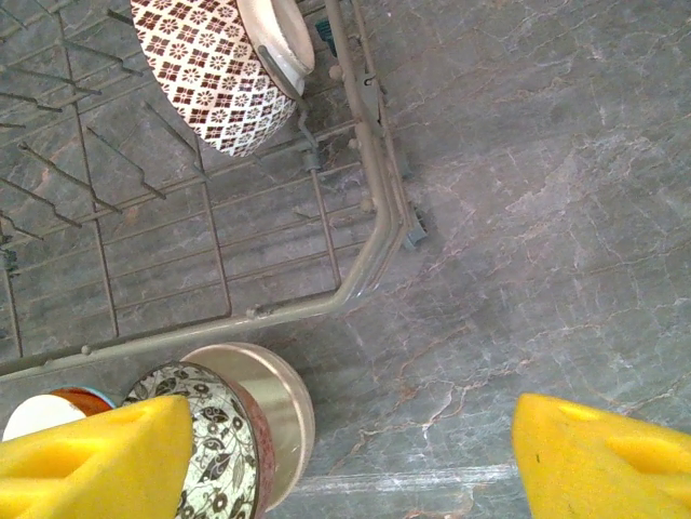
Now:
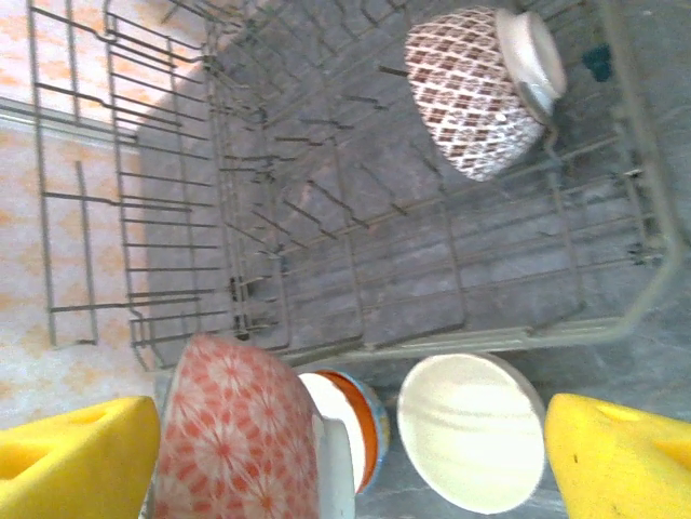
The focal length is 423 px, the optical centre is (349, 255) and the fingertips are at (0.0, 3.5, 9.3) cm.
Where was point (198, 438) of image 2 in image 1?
out of view
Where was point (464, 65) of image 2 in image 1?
[198, 16]
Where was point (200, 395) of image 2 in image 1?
out of view
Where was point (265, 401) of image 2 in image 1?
out of view
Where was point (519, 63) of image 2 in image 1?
[260, 27]
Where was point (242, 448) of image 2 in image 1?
out of view
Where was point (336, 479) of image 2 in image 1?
out of view
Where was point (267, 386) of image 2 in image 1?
out of view
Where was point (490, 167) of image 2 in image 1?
[240, 140]
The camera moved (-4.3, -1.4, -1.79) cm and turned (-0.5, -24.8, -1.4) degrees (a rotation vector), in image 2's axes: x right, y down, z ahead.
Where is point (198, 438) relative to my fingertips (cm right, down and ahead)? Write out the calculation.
Same point in image 1: out of view, so can't triangulate
Depth by eye ≈ 11.3 cm
Right of the camera = (x - centre x) · depth / focal length = (198 - 349) · 11.3 / 423 = -4.0 cm
Down from the camera = (y - centre y) · depth / focal length = (438 - 255) · 11.3 / 423 = 4.9 cm
From the fingertips = (right, down, depth) - fingertips = (-4.0, 4.9, 11.3) - (0.0, 3.5, 9.3) = (-4.0, 1.4, 2.0) cm
Between the fingers? no
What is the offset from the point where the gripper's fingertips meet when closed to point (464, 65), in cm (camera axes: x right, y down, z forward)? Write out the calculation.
Same point in image 1: (198, 16)
Lens distortion: small
Without the rotation = (198, 16) rotated by (0.5, 24.8, 1.4) degrees = (392, 22)
Parallax in x = 392 - 464 = -72 px
Pixels from centre = 392 - 349 = 43 px
Depth = (focal length · move right - pixels from centre · move ahead) / parallax = (423 · (-4.3) - 43 · (-1.79)) / (-72) = (-1818.9 - (-76.97)) / (-72) = -1741.93 / (-72) = 24.2 cm
Right of the camera = (x - centre x) · depth / focal length = (464 - 349) · 24.2 / 423 = 6.6 cm
Down from the camera = (y - centre y) · depth / focal length = (65 - 255) · 24.2 / 423 = -10.9 cm
From the fingertips = (right, down, depth) - fingertips = (6.6, -10.9, 24.2) - (0.0, 3.5, 9.3) = (6.6, -14.4, 14.9) cm
Between the fingers? no
